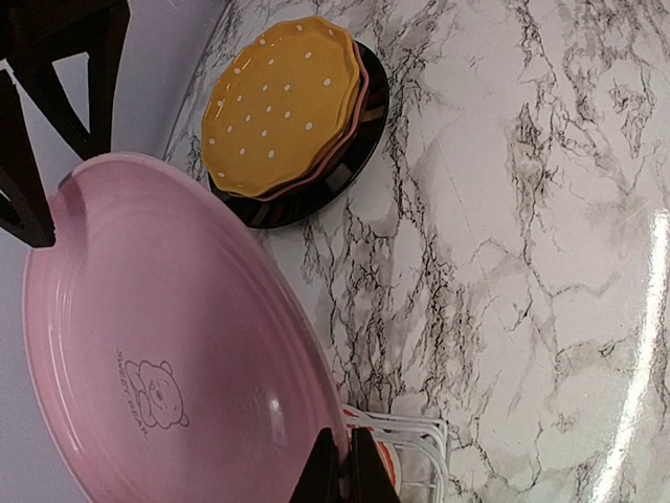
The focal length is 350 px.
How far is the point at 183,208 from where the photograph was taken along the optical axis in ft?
0.351

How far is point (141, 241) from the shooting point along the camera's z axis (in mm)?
122

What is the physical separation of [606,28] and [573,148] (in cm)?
14.3

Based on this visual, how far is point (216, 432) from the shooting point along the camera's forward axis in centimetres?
12.4

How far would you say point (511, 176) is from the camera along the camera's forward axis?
0.248m

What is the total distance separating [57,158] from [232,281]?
1.539 feet

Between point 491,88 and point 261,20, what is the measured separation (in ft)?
1.227

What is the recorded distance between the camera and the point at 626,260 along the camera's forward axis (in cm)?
19.6

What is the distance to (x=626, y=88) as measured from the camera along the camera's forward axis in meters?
0.205

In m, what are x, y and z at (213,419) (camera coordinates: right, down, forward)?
(-0.051, 0.064, 0.124)

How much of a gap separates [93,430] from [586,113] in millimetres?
407

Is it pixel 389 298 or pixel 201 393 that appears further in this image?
pixel 389 298

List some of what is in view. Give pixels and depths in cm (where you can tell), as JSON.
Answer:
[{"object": "red-rimmed plate", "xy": [385, 457]}, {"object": "yellow dotted plate", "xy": [277, 105], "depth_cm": 31.8}, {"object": "pink plate", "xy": [157, 335], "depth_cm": 13.0}]

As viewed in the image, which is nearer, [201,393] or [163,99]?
[201,393]

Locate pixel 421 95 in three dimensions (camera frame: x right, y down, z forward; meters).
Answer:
(0.073, -0.150, 0.296)

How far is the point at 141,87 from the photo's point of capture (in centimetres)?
45.5

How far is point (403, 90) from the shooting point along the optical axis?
30.6 cm

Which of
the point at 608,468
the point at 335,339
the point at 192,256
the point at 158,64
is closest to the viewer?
the point at 192,256
